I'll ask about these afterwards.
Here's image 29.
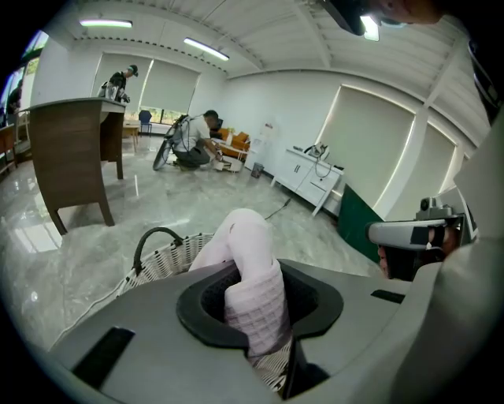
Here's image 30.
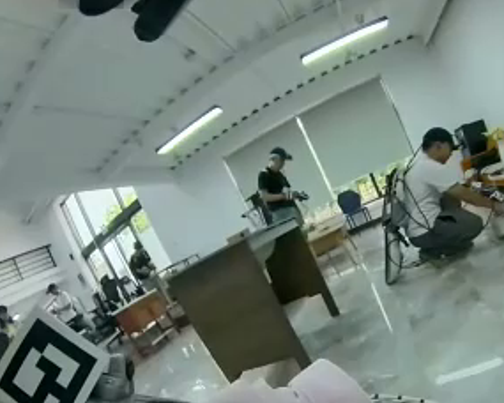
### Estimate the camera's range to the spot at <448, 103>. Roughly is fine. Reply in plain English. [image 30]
The camera is separated from the spot at <448, 103> by 4.0 m.

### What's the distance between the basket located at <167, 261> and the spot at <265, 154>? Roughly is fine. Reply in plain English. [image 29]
The distance of the basket located at <167, 261> from the spot at <265, 154> is about 2.9 m.

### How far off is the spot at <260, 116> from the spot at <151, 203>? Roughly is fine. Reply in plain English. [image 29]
The distance from the spot at <151, 203> to the spot at <260, 116> is 3.3 m.

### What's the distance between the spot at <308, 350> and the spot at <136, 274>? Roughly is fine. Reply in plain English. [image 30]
The vector from the spot at <308, 350> to the spot at <136, 274> has a length of 4.4 m.

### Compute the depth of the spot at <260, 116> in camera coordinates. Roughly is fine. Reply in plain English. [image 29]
The camera is separated from the spot at <260, 116> by 2.9 m.

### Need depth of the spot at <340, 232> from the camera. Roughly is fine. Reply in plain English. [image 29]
From the lens, the spot at <340, 232> is about 1.6 m away.

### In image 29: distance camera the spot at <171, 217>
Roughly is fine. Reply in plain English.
The distance between the lens and the spot at <171, 217> is 0.8 m.

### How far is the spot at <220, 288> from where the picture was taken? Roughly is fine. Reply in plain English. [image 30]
The range from the camera to the spot at <220, 288> is 1.1 m.

